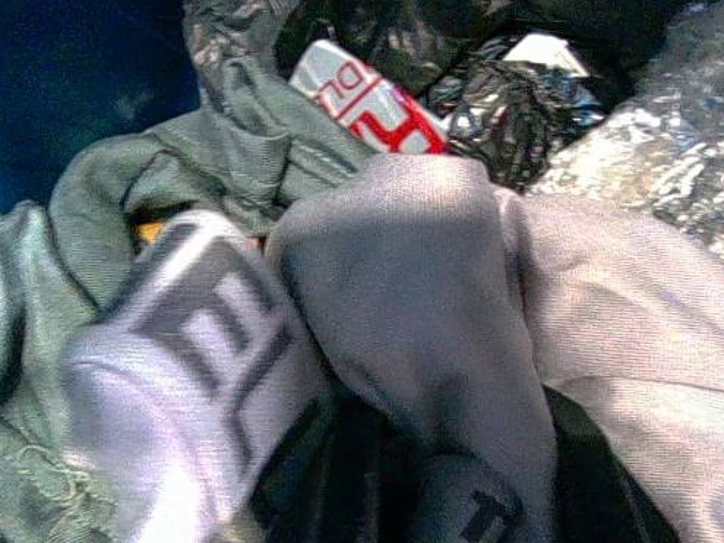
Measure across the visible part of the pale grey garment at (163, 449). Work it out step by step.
Actual span ≈ 2.9 cm
Edges: (87, 458), (294, 434)
Apparent span = √((294 - 87)² + (458 - 434)²) = 208 px
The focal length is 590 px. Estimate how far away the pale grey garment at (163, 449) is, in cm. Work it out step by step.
Depth = focal length × actual span / apparent span = 590 × 2.9 / 208 = 8.2 cm
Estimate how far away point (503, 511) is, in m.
0.081
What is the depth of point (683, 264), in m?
0.115
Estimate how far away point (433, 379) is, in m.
0.091
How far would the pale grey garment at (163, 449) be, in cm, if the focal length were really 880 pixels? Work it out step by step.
Depth = focal length × actual span / apparent span = 880 × 2.9 / 208 = 12.3 cm
